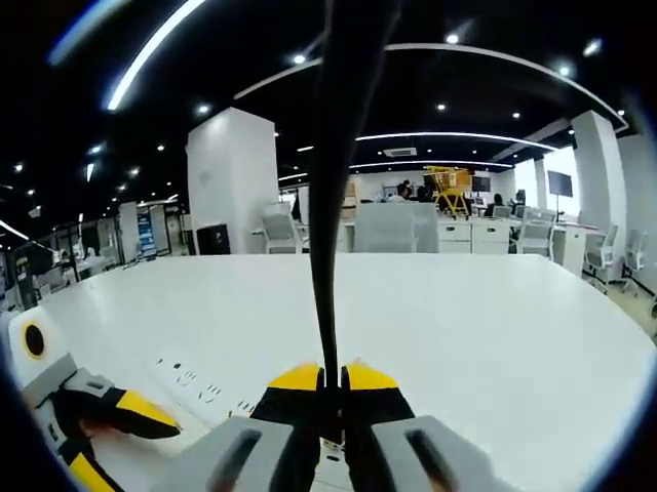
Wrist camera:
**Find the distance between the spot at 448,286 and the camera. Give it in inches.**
14.0

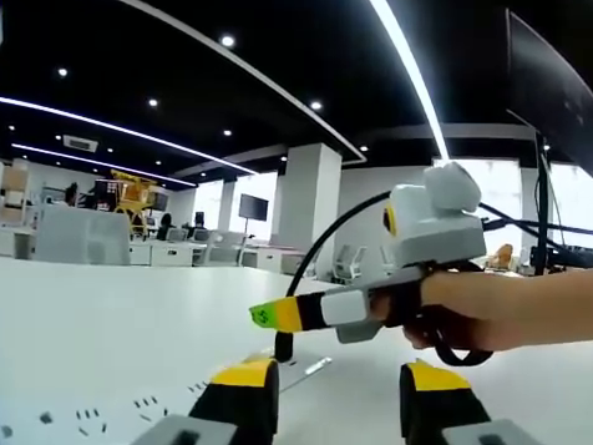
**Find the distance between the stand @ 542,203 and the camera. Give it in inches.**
19.4

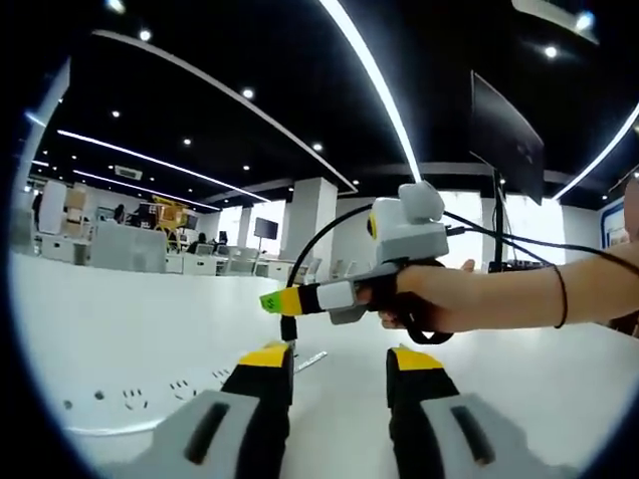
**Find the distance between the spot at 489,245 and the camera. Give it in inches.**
133.2

